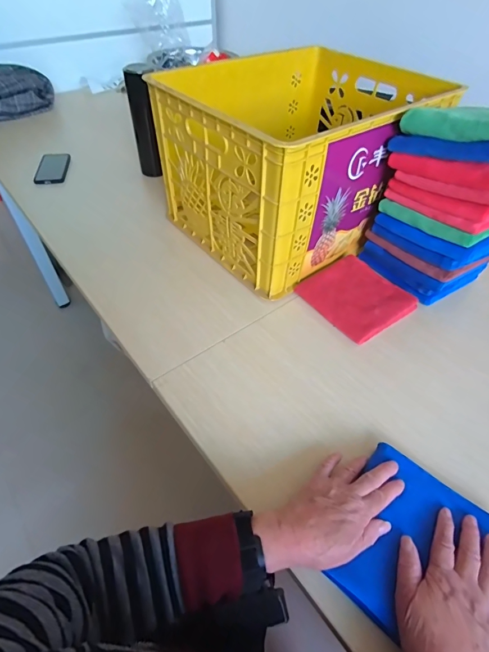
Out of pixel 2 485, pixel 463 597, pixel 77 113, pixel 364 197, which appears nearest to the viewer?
pixel 463 597

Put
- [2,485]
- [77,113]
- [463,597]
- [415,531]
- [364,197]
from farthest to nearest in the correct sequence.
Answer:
[2,485] > [77,113] > [364,197] > [415,531] > [463,597]

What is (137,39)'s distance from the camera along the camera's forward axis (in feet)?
4.869

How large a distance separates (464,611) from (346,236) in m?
0.575

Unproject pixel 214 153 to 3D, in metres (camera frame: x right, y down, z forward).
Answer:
(-0.049, -0.288, 0.603)

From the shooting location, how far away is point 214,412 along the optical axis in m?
0.519

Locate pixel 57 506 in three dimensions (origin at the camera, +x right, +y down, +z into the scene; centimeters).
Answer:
(-109.3, 105.1, 210.1)

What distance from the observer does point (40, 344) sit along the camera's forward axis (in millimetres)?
2017

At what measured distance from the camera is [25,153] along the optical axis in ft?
4.745

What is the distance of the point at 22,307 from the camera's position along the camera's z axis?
194.6 centimetres

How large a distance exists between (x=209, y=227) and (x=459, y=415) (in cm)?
55.3

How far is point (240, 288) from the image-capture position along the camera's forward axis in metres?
0.706

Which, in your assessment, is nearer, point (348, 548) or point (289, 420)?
point (348, 548)

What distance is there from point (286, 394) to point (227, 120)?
1.364 feet

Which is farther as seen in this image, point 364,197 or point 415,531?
point 364,197

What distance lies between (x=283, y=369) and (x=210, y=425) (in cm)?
14.6

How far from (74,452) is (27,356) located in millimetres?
646

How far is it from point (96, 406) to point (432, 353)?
2032mm

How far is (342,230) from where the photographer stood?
0.683 meters

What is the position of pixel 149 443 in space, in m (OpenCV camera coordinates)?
(-0.588, 0.731, 2.237)

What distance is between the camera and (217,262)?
77.0 cm

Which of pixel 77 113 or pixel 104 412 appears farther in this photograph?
pixel 104 412

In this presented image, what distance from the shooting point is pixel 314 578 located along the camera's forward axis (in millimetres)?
382
